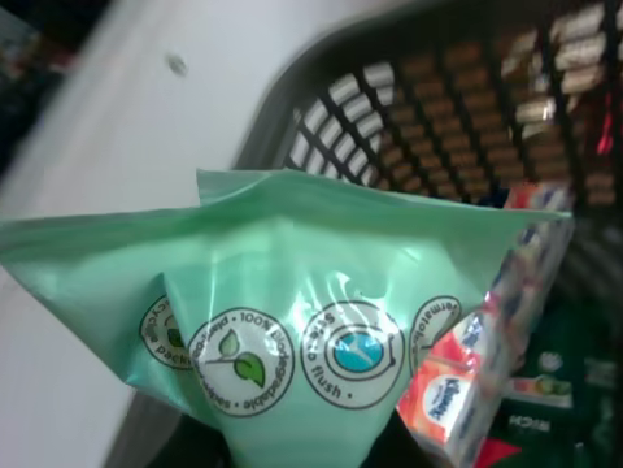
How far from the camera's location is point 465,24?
0.295 metres

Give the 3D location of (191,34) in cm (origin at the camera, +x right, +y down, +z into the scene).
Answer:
(-11.8, -19.6, 40.8)

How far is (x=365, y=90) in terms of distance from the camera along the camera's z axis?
0.379 meters

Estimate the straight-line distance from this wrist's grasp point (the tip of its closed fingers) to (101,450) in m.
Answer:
0.328

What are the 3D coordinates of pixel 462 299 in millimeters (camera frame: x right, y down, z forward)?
(26, 11, 74)

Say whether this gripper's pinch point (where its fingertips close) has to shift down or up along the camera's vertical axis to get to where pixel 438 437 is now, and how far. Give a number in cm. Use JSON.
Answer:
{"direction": "down", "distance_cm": 9.9}

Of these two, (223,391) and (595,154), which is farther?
(595,154)

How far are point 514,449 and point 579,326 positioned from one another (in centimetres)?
10.4

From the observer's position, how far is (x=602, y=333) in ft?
1.079

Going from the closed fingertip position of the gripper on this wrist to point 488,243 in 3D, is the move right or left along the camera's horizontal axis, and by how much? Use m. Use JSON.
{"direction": "right", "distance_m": 0.036}

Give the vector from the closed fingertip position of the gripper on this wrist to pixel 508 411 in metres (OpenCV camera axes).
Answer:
(0.154, 0.101, 0.229)

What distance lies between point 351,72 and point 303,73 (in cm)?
4.2

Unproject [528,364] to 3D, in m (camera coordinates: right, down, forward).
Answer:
(0.168, 0.101, 0.330)

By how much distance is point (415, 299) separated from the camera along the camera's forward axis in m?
0.070

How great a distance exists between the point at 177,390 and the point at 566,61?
0.328m

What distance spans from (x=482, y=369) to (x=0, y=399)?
0.338 meters

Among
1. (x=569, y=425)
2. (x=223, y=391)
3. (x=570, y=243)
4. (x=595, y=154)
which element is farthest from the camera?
(x=570, y=243)

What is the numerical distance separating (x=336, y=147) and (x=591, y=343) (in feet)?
0.867

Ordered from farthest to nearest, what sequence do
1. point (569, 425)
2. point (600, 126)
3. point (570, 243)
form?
point (570, 243), point (600, 126), point (569, 425)

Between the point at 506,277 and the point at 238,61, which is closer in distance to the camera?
the point at 506,277

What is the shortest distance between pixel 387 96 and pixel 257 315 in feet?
1.150

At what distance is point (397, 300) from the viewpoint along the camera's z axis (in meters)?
0.069

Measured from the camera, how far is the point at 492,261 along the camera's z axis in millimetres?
75

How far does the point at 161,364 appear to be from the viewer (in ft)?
0.224

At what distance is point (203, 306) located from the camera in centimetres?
6.4

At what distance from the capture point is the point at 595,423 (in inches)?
11.75
